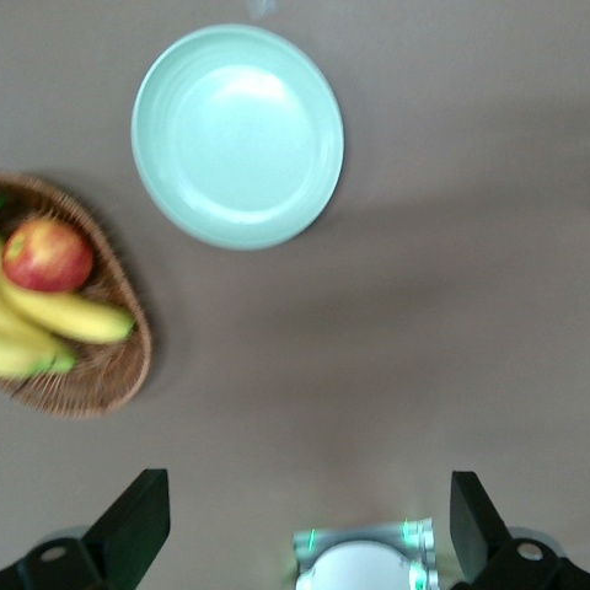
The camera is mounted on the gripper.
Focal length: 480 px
For the fingers to line up with the red-yellow apple, the hand should shift 26.2 cm to the left.
The range from the camera to the red-yellow apple is 43.7 cm.
Looking through the wrist camera, the vertical separation between the gripper's forward line and the red-yellow apple is 7.8 cm up.
